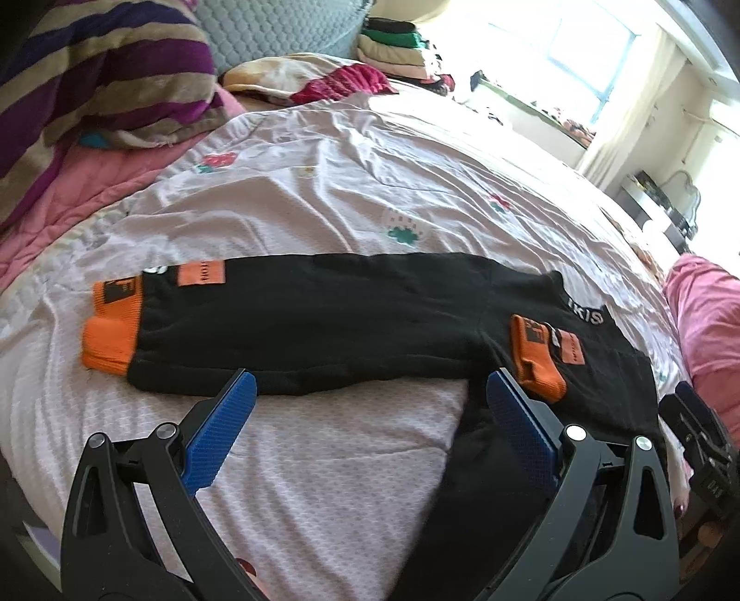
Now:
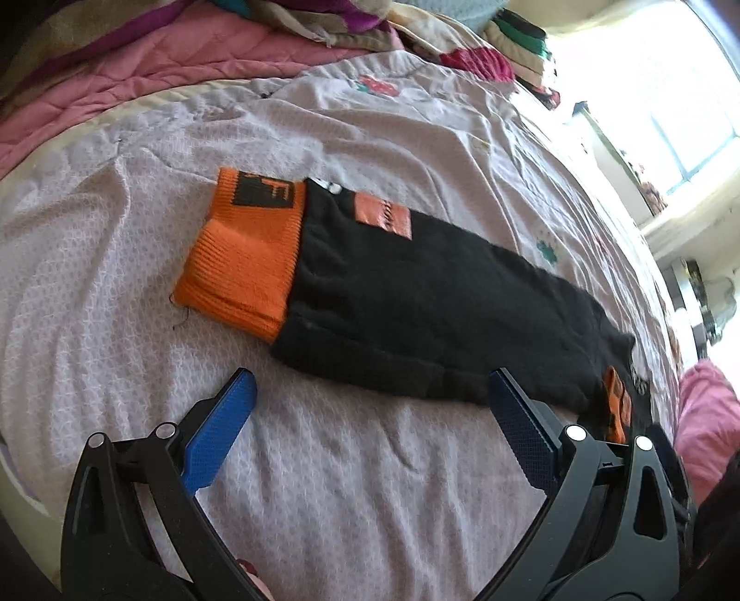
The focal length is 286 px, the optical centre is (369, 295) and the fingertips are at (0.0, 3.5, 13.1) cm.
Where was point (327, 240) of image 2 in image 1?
[158, 307]
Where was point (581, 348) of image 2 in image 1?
[444, 312]
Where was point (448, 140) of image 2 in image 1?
[263, 185]
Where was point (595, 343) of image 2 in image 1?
[480, 299]
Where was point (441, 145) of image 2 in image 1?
[259, 192]
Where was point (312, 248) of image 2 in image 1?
[147, 314]
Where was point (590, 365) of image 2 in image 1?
[461, 325]
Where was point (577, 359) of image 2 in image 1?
[433, 325]
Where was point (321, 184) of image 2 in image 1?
[151, 271]
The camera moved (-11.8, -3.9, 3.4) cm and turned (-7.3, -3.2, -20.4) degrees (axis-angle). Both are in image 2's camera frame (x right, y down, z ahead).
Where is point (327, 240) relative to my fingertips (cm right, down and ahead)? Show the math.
Same point in image 1: (158, 307)
Lens distortion: too large to triangulate
Depth by eye ≈ 14.3 cm
Right of the camera = (x − centre x) × depth ÷ focal length = (327 − 369) × 14.3 ÷ 286 = -2.1 cm
Down from the camera = (y − centre y) × depth ÷ focal length = (240 − 295) × 14.3 ÷ 286 = -2.8 cm
Offset = (right, down, depth) − fingertips = (-2.1, -2.8, 14.3) − (0.0, 3.5, 13.1) = (-2.1, -6.3, 1.2) cm
If I closed now, would that point be between the fingertips? no
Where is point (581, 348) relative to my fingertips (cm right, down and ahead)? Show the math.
Same point in image 1: (444, 312)
Lens distortion: too large to triangulate
Depth by eye ≈ 20.7 cm
Right of the camera ≈ 19.6 cm
Down from the camera ≈ 4.9 cm
Offset = (right, down, depth) − fingertips = (19.6, 4.9, 20.7) − (0.0, 3.5, 13.1) = (19.6, 1.4, 7.6) cm
If I closed now, would that point be between the fingertips? no
